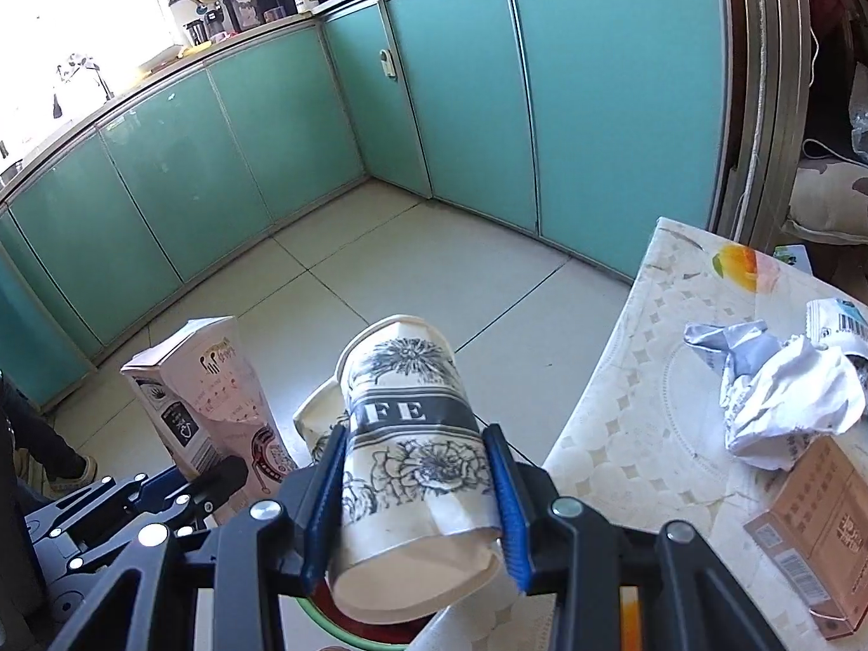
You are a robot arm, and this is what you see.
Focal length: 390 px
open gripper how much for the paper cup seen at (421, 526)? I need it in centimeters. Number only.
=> 3.6
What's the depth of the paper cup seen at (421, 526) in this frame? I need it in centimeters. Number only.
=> 7.9
